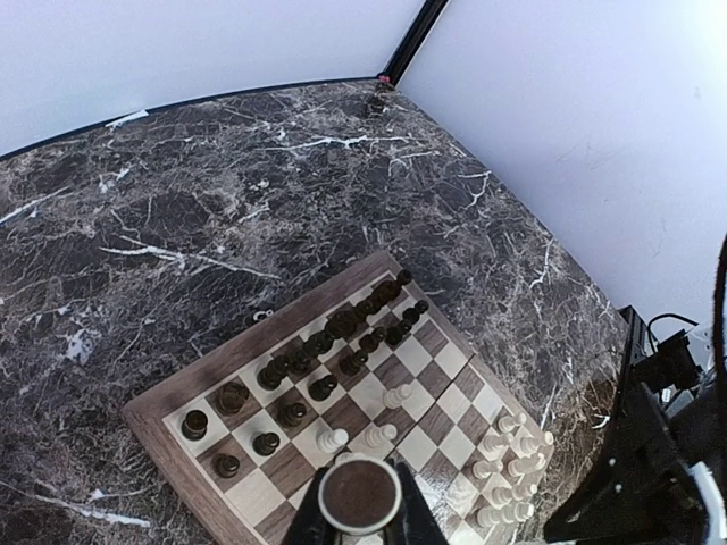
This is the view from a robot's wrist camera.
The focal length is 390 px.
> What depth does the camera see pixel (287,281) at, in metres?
0.364 metres
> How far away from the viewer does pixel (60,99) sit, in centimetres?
32.3 centimetres
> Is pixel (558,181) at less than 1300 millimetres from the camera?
yes
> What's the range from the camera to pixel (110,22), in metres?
0.301 metres
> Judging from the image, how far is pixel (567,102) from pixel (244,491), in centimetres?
77.1 centimetres
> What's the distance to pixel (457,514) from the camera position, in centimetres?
26.8 centimetres
